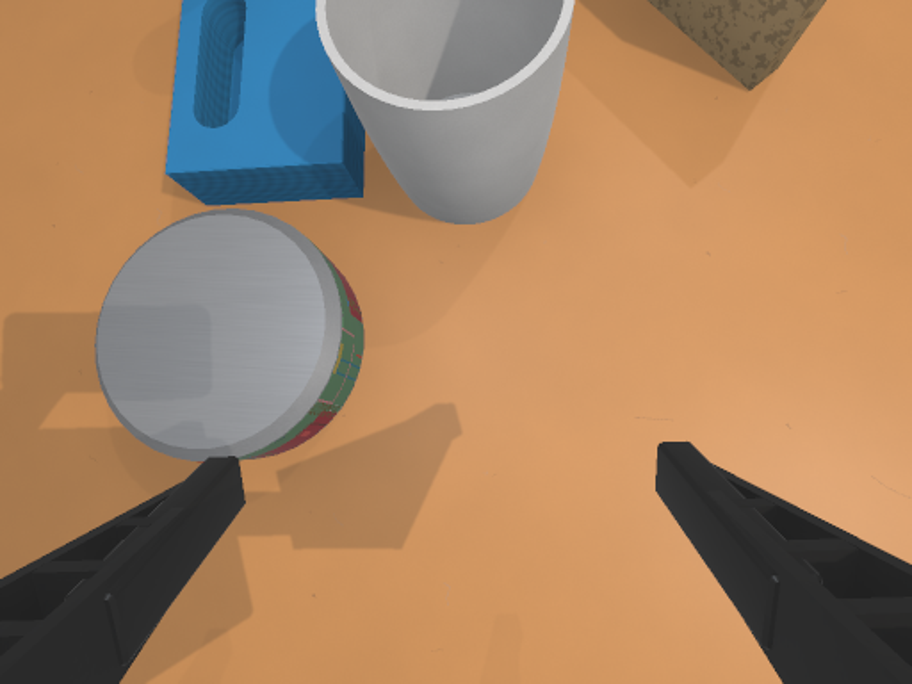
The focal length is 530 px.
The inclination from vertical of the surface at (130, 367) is 90°.
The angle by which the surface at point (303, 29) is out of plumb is 90°.
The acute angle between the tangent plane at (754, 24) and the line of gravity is 0°.
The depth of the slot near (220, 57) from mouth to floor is 23 millimetres.
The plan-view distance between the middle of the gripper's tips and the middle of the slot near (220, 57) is 174 millimetres.
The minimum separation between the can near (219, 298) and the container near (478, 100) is 36 millimetres.
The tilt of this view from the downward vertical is 12°.
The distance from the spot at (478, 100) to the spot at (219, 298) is 103 millimetres.
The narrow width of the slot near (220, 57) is 18 millimetres.
